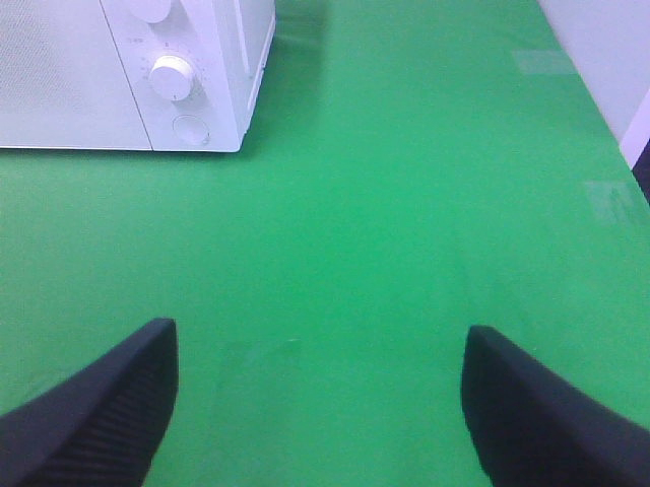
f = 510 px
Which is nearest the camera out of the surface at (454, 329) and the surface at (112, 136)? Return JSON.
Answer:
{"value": "surface at (454, 329)"}
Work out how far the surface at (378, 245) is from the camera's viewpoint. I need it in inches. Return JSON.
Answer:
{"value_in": 18.0}
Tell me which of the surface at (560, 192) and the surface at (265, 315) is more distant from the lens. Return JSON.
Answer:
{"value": "surface at (560, 192)"}
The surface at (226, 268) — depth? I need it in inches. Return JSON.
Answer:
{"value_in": 17.4}
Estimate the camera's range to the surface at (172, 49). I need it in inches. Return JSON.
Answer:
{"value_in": 17.1}
